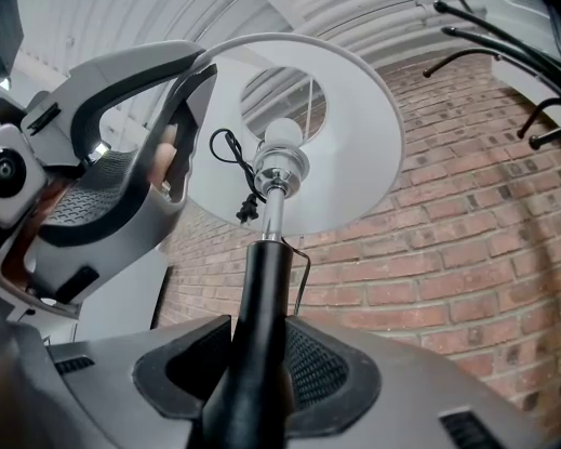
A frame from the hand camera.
Give an estimate of the distance between the black stem at (257, 319) and pixel (276, 319). Use m. Answer: The distance is about 0.012m.
I need to know which is nearer the camera, the black stem at (257, 319) or pixel (343, 251). Answer: The black stem at (257, 319) is closest.
How far is pixel (276, 319) from where the picture was taken? Use m. Answer: I'd estimate 0.093m.
Pixel (261, 279) or pixel (356, 249), which one's closer? Answer: pixel (261, 279)
